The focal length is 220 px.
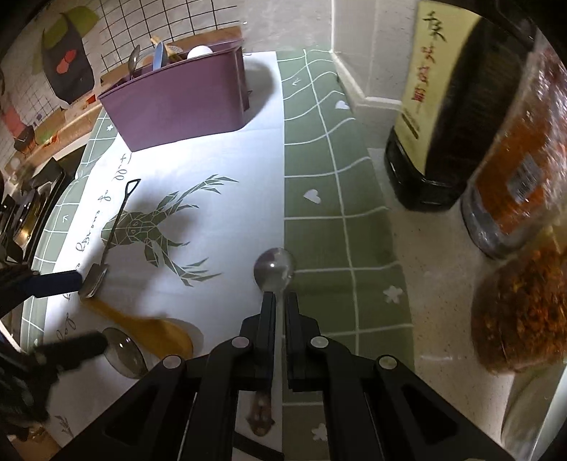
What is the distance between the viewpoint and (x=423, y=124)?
0.405 feet

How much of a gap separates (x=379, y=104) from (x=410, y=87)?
57 mm

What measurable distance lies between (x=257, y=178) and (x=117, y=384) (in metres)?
0.228

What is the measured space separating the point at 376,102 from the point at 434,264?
161 millimetres

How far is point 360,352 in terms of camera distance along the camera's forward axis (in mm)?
119

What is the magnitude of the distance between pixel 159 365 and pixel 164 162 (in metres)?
0.239

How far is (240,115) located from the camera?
234 millimetres

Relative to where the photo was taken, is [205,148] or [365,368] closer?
[365,368]

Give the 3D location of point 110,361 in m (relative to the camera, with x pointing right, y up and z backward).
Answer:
(-0.145, -0.107, -0.118)

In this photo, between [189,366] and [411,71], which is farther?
[411,71]

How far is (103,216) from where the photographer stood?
0.661 ft

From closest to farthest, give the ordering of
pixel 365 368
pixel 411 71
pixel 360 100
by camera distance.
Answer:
pixel 365 368, pixel 411 71, pixel 360 100

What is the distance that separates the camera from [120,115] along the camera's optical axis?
19.6 centimetres

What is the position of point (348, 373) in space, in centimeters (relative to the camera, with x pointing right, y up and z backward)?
(2.2, -4.7, -6.1)

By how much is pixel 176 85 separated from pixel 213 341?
0.814ft

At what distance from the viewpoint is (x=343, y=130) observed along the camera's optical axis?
0.193 meters

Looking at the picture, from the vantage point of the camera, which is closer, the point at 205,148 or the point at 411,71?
the point at 411,71

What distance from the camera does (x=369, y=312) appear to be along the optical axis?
0.425 feet

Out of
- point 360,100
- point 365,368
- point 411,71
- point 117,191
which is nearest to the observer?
point 365,368

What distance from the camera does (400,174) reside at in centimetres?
17.1

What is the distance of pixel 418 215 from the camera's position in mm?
176

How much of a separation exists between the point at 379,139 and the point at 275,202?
136 mm

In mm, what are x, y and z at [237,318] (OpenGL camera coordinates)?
(-31, -59, -140)
